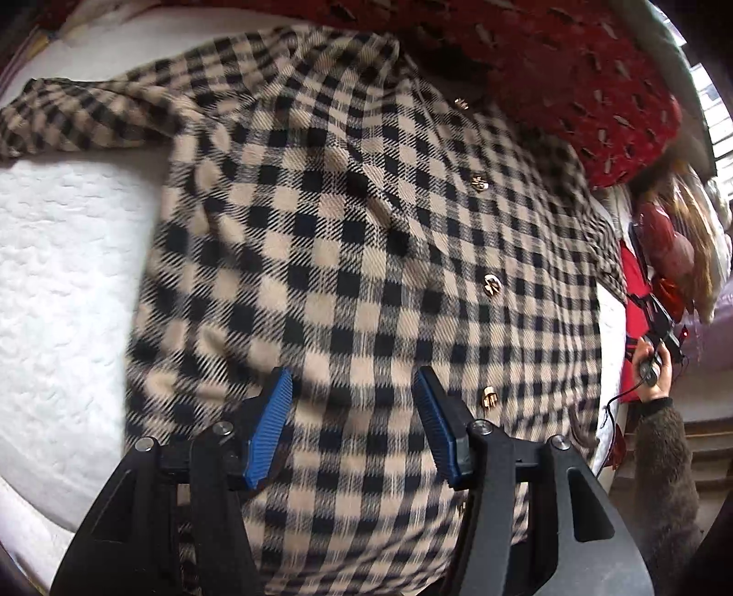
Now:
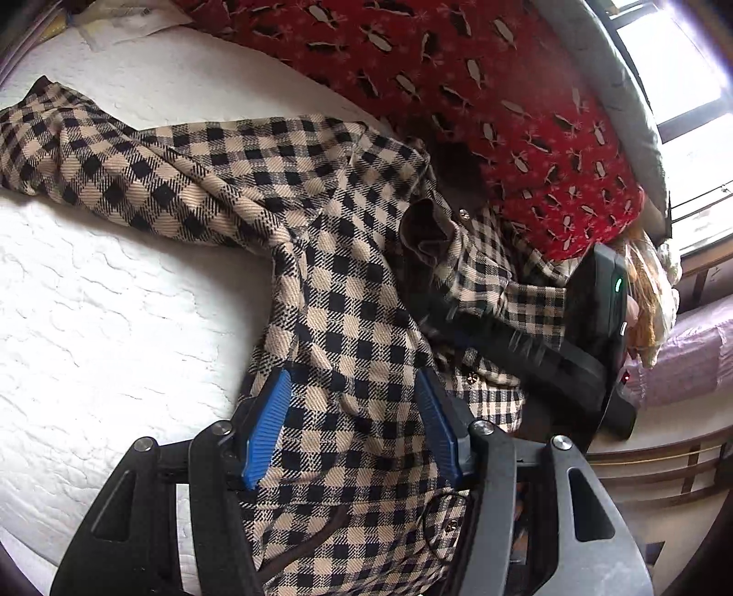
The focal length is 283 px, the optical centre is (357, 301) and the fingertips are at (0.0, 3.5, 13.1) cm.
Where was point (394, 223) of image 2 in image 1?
[361, 104]
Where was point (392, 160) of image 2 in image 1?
[346, 44]
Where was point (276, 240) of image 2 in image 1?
[176, 105]
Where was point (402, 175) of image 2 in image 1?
[363, 58]
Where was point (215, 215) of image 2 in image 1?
[133, 110]
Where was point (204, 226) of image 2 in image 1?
[125, 123]
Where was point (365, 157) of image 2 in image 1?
[316, 48]
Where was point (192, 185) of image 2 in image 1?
[120, 97]
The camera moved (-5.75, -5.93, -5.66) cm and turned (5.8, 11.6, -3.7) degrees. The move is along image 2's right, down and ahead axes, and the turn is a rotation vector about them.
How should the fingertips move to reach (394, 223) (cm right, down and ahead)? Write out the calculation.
Match in image 1: (361, 104)
Lens distortion: too large to triangulate
Depth ~ 24.1 cm
Right of the camera ~ 3.2 cm
Down from the camera ~ -6.9 cm
Offset = (right, down, depth) - fingertips = (3.2, -6.9, 24.1) - (0.0, 3.5, 13.1) = (3.2, -10.4, 11.0) cm
Between the fingers? no
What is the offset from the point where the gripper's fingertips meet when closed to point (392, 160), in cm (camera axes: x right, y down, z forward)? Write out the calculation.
Match in image 1: (346, 44)
Lens distortion: noticeable, but triangulation still works here
Without the rotation = (346, 44) rotated by (-5.8, -11.6, 3.7) degrees = (306, 85)
Shift in x = 306 - 392 = -86 px
Pixels from centre = 306 - 357 = -51 px
Depth = (focal length * move right - pixels from centre * move ahead) / shift = (283 * (-5.75) - (-51) * (-5.66)) / (-86) = (-1627.25 - 288.66) / (-86) = -1915.91 / (-86) = 22.3 cm
Right of the camera ~ 3.0 cm
Down from the camera ~ -12.3 cm
Offset = (right, down, depth) - fingertips = (3.0, -12.3, 22.3) - (0.0, 3.5, 13.1) = (3.0, -15.8, 9.2) cm
Between the fingers? no
